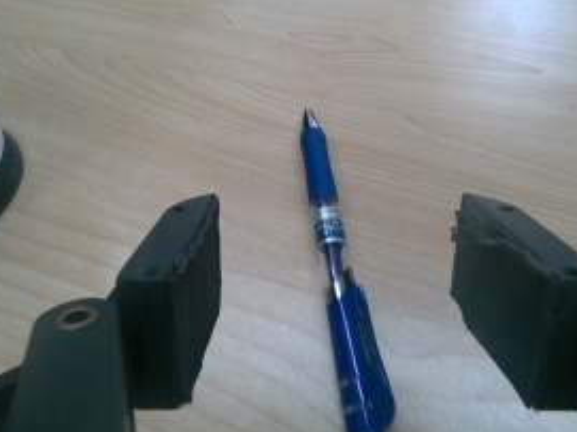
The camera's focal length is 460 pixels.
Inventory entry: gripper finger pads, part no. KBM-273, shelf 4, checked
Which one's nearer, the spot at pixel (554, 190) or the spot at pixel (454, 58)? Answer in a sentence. Out of the spot at pixel (554, 190) and the spot at pixel (454, 58), closest to the camera is the spot at pixel (554, 190).
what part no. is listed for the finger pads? KBM-273
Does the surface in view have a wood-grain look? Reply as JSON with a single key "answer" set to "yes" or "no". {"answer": "yes"}
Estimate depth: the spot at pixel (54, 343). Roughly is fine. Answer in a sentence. The spot at pixel (54, 343) has a depth from the camera of 0.06 metres.
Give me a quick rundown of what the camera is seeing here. A blue pen with a clear middle section lies on a light wood-grain surface, its tip pointing away from the camera. Two dark gripper fingers sit on either side of it in the foreground. Part of a dark rounded object shows at the left edge.
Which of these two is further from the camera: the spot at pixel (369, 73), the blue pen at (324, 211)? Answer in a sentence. As for the spot at pixel (369, 73) and the blue pen at (324, 211), the farther away is the spot at pixel (369, 73).
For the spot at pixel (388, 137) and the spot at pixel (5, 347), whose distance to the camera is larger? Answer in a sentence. Between the spot at pixel (388, 137) and the spot at pixel (5, 347), the more distant from the lens is the spot at pixel (388, 137).
